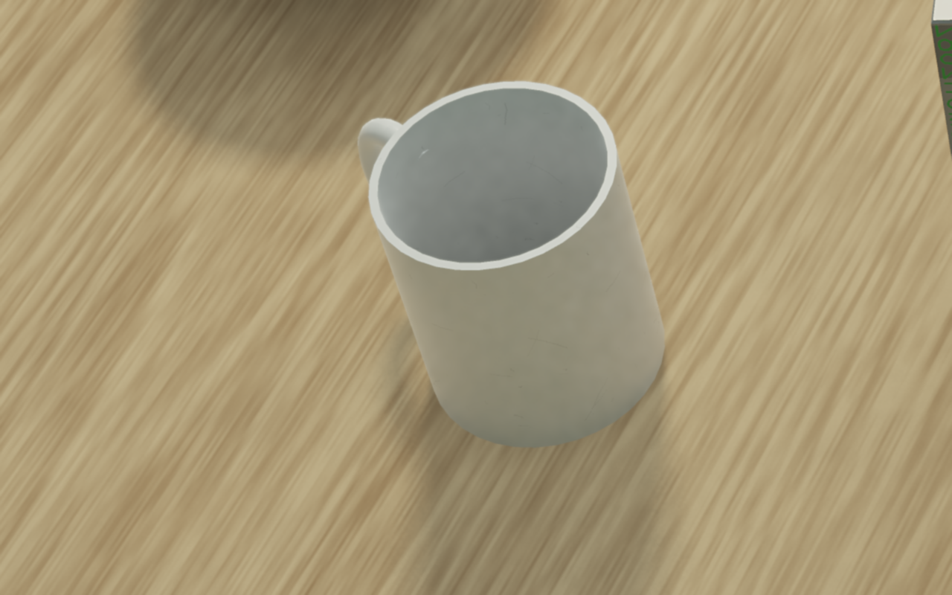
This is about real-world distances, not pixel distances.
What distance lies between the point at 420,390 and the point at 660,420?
8.9 centimetres

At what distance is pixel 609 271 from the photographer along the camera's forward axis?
1.098 meters

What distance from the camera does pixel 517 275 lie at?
107.5 cm

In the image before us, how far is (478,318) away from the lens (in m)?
1.092

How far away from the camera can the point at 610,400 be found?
1134 mm

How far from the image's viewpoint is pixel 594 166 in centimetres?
113.3

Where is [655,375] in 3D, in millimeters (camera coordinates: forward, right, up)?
(1151, 62, -27)

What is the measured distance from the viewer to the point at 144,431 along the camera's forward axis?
1185 mm

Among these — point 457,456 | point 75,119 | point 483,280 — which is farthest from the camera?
point 75,119

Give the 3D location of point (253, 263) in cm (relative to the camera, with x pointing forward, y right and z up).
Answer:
(122.7, -8.2, 1.3)

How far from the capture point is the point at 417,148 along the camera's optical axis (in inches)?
44.46

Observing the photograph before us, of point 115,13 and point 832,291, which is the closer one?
point 832,291

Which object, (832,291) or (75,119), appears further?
(75,119)

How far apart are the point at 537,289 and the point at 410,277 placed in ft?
0.144

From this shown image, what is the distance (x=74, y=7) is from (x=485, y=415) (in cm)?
30.8

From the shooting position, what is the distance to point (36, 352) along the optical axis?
122.2 cm

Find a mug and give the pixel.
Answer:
(538, 309)

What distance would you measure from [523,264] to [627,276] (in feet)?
0.173
